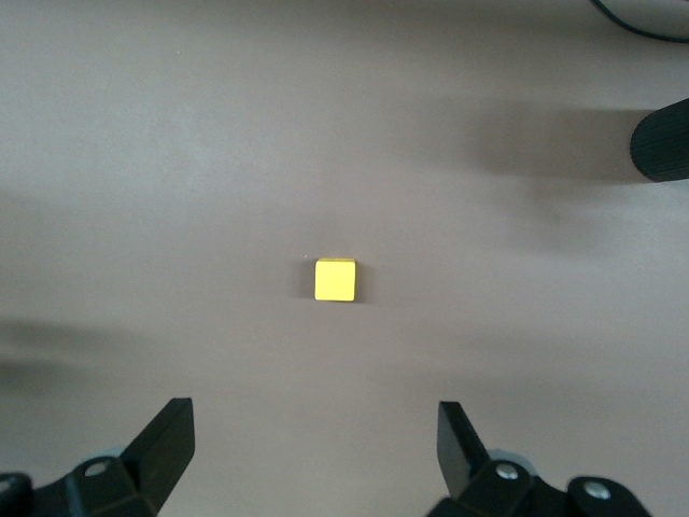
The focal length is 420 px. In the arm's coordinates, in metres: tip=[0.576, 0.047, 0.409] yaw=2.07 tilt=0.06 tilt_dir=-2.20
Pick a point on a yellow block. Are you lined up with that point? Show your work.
Yellow block: pixel (336, 274)
Spot straight below the gripper: (343, 290)
Error right in the image ≈ -0.009 m
Error up in the image ≈ 0.020 m
Image right, in the arm's axes = (cos(yaw), sin(yaw)) = (cos(2.07), sin(2.07)) = (-0.479, 0.878)
Image up, in the arm's axes = (-sin(yaw), cos(yaw)) = (-0.878, -0.479)
Move = error right × image right + error up × image up = -0.009 × (-0.479, 0.878) + 0.020 × (-0.878, -0.479) = (-0.013, -0.017) m
Goal = tip + move = (0.576, 0.047) + (-0.013, -0.017) = (0.563, 0.030) m
Length of the move = √((-0.013)² + (-0.017)²) = 0.021 m
Lined up (within 0.02 m)? 0.021 ≥ 0.02, so no
